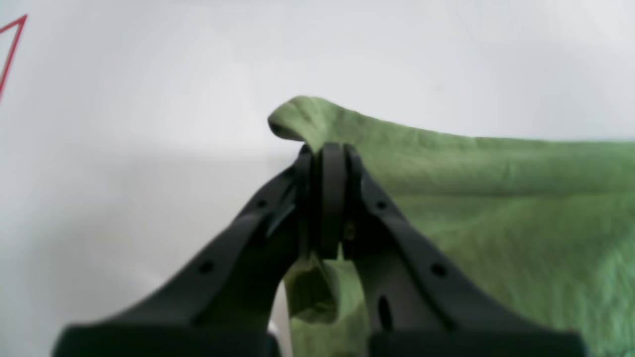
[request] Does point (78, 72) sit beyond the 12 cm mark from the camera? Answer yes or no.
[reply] yes
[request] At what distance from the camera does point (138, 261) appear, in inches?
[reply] 7.3
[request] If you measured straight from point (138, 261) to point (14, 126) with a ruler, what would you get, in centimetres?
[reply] 17.6
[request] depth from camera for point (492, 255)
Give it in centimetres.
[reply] 16.7
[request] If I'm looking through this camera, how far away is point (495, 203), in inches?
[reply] 7.0
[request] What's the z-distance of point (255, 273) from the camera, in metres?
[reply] 0.074
